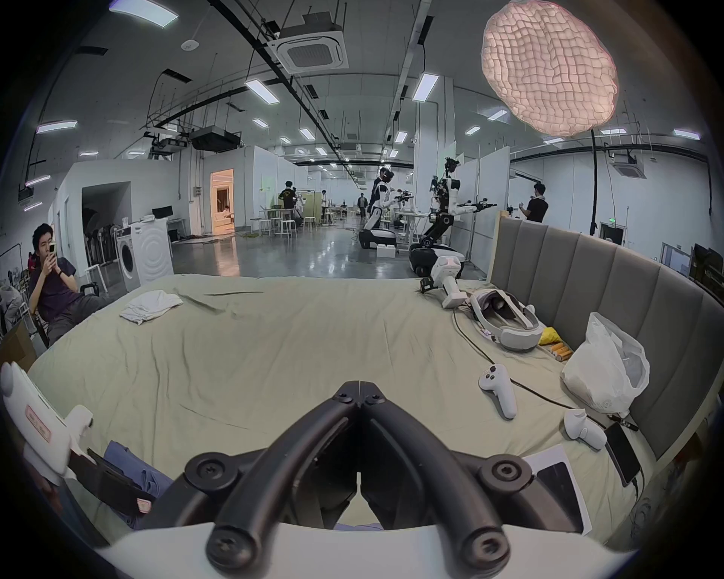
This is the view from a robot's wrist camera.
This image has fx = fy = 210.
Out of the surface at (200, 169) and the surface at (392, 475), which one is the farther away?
surface at (200, 169)
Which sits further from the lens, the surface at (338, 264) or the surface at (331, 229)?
surface at (331, 229)
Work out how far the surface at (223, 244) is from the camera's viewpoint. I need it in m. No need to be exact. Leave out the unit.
4.5
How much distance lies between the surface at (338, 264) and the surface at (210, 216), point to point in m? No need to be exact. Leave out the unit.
5.9
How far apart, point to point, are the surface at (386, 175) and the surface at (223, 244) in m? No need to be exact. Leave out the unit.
4.1
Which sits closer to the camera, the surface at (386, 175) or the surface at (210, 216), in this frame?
surface at (386, 175)
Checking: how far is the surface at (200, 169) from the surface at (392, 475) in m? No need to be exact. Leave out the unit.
8.6
